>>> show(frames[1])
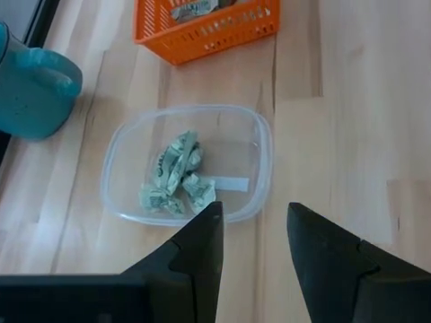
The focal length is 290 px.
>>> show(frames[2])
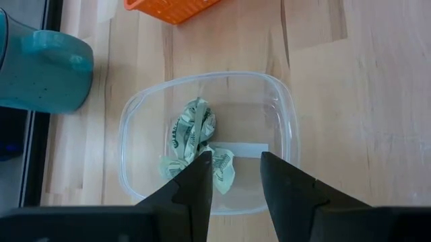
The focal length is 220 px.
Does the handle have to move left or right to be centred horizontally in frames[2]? Right.
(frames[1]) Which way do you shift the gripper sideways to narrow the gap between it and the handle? Left.
